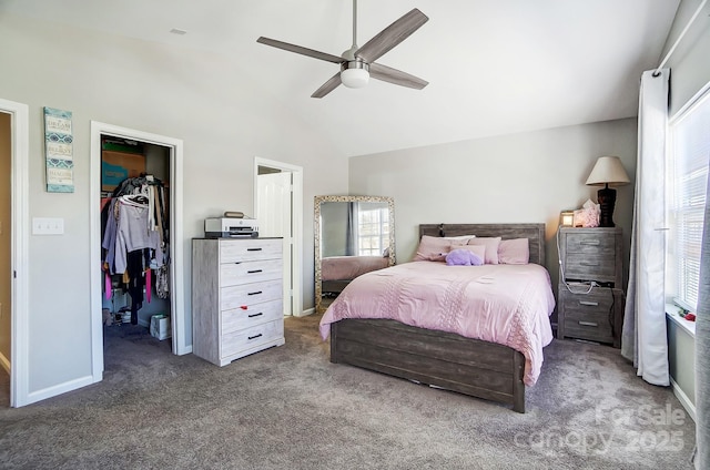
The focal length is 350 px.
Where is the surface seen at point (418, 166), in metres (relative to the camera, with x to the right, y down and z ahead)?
(0.89, -0.95, 4.95)

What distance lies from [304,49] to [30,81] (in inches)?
74.8

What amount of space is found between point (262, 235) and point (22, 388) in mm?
2631

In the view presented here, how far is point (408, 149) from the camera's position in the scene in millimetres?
5008

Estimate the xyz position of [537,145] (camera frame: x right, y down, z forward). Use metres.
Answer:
(2.14, -1.05, 4.15)

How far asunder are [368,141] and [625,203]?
3.11 m

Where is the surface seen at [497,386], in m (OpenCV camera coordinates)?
(0.93, 0.98, 2.29)

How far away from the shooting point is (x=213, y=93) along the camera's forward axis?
3539mm

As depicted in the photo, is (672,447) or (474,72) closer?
(672,447)

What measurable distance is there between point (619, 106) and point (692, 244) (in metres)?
1.84

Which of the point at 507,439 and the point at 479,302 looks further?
the point at 479,302

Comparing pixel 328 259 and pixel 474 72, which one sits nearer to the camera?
pixel 474 72

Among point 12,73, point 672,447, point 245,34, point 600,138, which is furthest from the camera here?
point 600,138

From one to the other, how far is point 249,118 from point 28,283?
2442 mm

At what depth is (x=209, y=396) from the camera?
2.48 m

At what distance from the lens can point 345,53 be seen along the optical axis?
2.33 meters

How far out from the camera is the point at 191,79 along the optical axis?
3.35m

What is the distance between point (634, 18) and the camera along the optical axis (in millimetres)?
2605

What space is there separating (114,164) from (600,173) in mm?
5268

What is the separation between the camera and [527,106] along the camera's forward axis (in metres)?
3.79

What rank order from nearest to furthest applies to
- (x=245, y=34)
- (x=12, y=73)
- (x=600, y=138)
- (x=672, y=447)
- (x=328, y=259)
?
(x=672, y=447) → (x=12, y=73) → (x=245, y=34) → (x=600, y=138) → (x=328, y=259)

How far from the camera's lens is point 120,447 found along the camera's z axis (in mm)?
1907

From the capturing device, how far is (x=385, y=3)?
266 centimetres
